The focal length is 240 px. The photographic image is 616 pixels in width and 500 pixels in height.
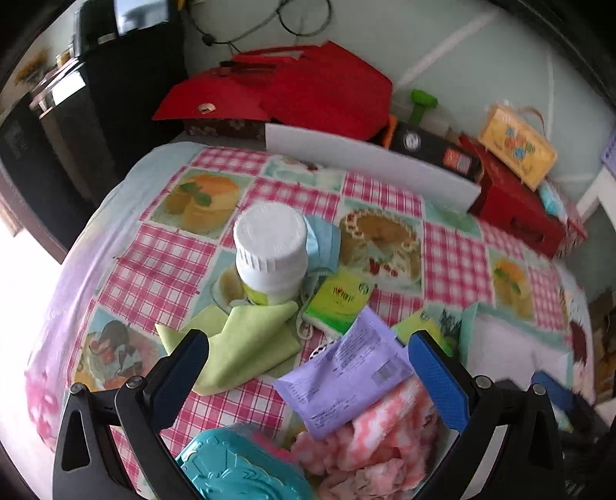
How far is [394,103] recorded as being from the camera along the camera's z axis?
497 millimetres

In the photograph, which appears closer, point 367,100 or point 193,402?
point 193,402

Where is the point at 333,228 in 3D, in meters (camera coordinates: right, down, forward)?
(0.030, -0.041, 0.259)

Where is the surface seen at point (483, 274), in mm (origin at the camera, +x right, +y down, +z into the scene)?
(257, 14, 274)

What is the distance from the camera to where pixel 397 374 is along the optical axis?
14.1cm

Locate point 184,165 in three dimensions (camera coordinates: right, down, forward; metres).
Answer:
(-0.199, -0.161, 0.324)

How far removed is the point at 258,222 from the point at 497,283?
1.125ft

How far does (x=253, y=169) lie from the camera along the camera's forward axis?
326 millimetres

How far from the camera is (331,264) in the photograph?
0.227 metres

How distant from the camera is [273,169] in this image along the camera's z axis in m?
0.330

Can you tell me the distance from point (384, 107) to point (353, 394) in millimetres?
431

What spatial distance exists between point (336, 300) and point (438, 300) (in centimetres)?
13.5

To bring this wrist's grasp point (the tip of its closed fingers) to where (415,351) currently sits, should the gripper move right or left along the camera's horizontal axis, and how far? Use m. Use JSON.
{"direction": "right", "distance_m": 0.051}

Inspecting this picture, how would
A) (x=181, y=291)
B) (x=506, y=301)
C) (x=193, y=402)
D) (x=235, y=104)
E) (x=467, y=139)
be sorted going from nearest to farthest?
(x=193, y=402) < (x=181, y=291) < (x=506, y=301) < (x=235, y=104) < (x=467, y=139)

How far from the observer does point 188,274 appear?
238mm

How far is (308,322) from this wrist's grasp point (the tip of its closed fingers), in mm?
87

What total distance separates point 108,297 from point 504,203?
2.263 feet

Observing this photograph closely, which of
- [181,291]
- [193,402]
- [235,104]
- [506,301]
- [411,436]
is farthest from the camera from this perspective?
[235,104]

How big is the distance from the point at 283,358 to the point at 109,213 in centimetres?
33.4

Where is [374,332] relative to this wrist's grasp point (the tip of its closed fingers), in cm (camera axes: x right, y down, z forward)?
(4.9, 1.4, 3.0)

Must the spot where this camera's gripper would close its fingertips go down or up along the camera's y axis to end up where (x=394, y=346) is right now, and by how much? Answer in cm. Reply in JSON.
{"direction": "down", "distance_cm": 2.3}

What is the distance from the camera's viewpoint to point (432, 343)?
90 millimetres

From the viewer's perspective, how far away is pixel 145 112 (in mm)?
381

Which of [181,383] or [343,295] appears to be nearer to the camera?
[181,383]

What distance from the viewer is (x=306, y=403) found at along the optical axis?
6.08 inches

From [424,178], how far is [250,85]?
1.274 feet

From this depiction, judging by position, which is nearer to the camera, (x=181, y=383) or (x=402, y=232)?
(x=181, y=383)
